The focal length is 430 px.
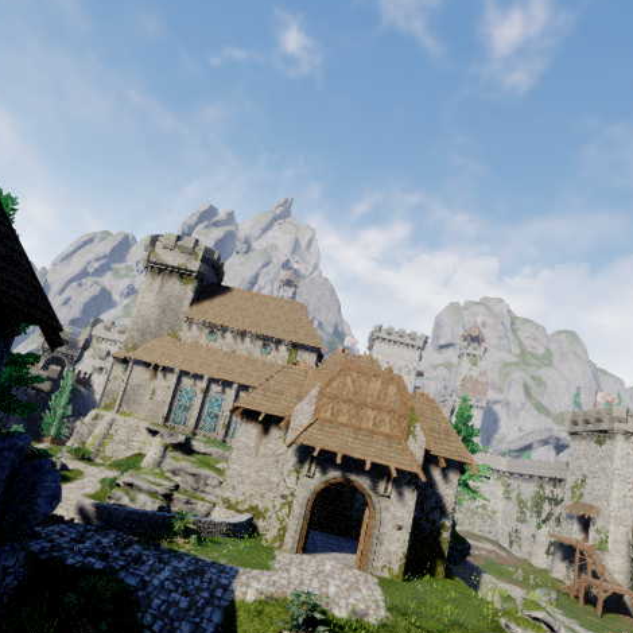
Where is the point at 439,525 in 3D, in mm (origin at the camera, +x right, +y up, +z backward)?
(6292, -10873, -21964)

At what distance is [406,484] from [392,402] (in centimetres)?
380

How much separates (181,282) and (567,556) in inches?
2415

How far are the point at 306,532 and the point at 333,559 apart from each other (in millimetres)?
1717

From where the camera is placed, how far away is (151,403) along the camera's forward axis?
133 feet

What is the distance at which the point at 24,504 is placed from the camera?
10146 millimetres

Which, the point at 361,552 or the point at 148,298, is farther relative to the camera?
the point at 148,298

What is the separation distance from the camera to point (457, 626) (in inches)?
592

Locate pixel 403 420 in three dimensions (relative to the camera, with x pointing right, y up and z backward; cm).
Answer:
(408, -506, -2059)

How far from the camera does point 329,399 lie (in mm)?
20656

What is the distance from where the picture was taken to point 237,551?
16.5m

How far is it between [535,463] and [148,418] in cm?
6669

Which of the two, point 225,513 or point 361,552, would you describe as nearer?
point 361,552

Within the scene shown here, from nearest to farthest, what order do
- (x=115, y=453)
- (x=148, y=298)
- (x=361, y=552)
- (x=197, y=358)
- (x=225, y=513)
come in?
(x=361, y=552) → (x=225, y=513) → (x=115, y=453) → (x=197, y=358) → (x=148, y=298)

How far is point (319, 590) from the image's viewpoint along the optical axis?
47.6 ft

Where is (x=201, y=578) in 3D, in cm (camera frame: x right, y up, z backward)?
(-371, -844, -1299)

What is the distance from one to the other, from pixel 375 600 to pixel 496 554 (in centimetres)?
6602

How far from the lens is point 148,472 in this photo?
26732 millimetres

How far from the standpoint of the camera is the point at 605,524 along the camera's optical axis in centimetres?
5263

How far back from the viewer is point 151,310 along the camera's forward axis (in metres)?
46.6

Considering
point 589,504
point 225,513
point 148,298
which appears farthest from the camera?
point 589,504

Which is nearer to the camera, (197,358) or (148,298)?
(197,358)

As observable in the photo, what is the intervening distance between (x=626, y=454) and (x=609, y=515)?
7620 mm
